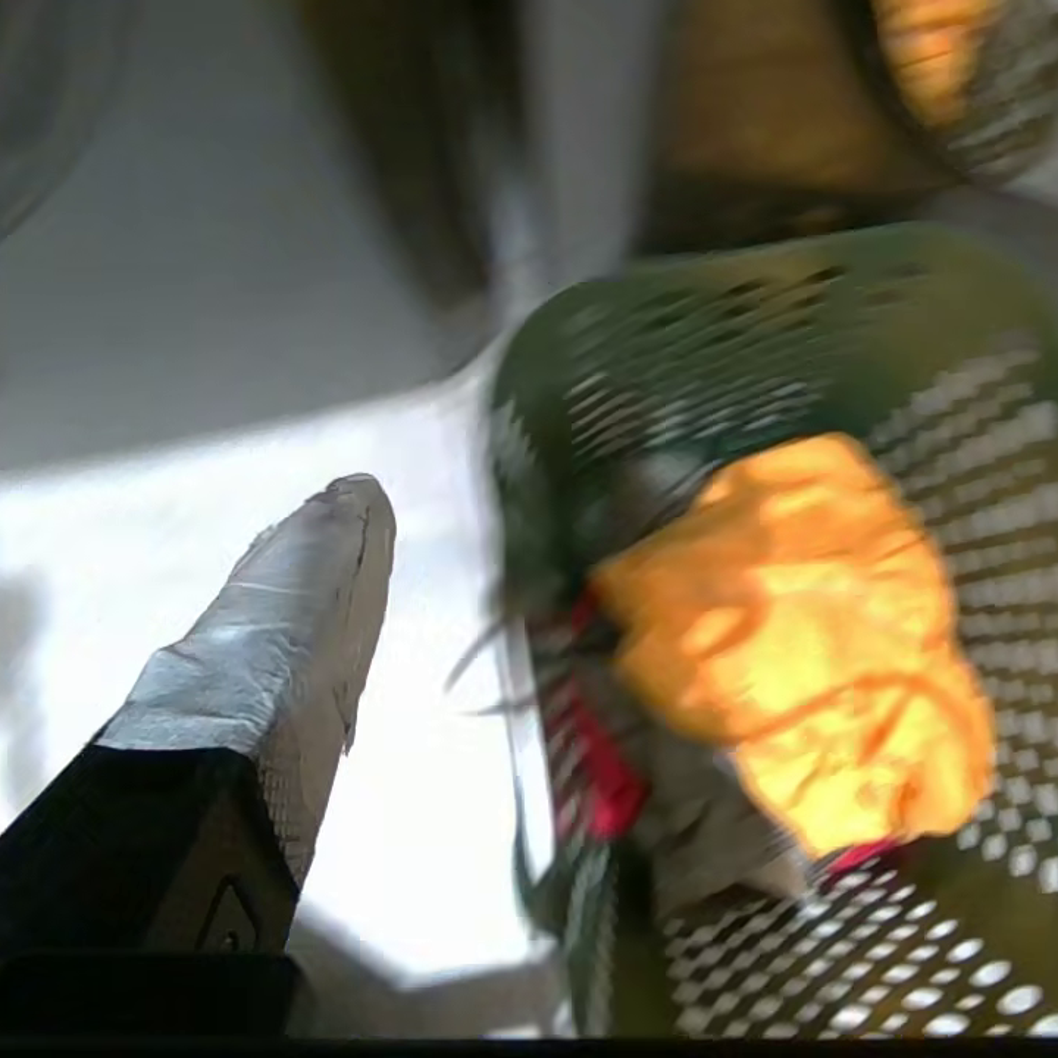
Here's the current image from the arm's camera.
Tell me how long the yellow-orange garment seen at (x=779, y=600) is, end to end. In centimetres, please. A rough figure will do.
24
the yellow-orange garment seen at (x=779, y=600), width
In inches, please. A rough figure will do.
6
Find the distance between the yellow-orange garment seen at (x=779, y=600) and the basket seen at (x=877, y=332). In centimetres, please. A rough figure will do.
16
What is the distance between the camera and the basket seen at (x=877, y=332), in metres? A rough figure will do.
0.52
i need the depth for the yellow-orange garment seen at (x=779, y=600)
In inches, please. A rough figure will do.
21
